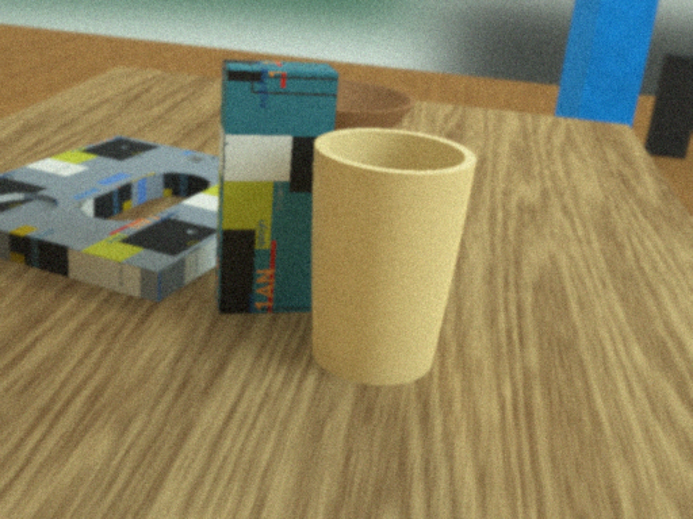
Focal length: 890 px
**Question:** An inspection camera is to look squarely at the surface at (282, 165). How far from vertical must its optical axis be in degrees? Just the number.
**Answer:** 90

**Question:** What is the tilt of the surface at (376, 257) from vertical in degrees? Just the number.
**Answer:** 4

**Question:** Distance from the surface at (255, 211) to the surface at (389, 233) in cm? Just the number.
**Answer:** 8

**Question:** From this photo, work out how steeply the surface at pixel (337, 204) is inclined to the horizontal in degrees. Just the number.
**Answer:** 87

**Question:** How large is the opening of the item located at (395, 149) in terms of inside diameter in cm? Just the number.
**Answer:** 6

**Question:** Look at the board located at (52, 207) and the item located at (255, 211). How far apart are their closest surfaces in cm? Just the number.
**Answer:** 2

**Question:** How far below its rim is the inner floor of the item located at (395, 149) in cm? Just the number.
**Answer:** 9

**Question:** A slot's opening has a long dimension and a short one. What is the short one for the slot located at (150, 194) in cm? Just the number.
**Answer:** 4

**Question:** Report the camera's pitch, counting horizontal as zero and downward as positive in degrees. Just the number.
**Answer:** 22

